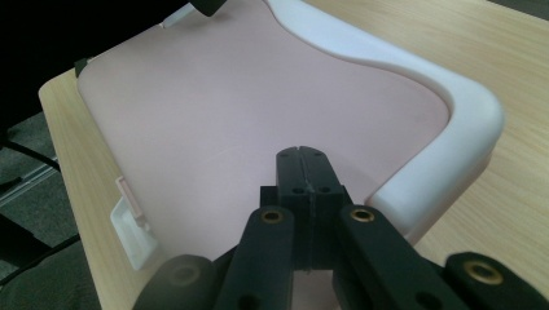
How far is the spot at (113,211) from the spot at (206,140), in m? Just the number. 0.212
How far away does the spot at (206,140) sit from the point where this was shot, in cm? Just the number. 14.0
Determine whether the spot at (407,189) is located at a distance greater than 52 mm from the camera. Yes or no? yes
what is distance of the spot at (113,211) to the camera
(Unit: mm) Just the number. 291
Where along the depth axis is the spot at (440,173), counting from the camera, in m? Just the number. 0.088
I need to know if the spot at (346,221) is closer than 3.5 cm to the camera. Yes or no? no
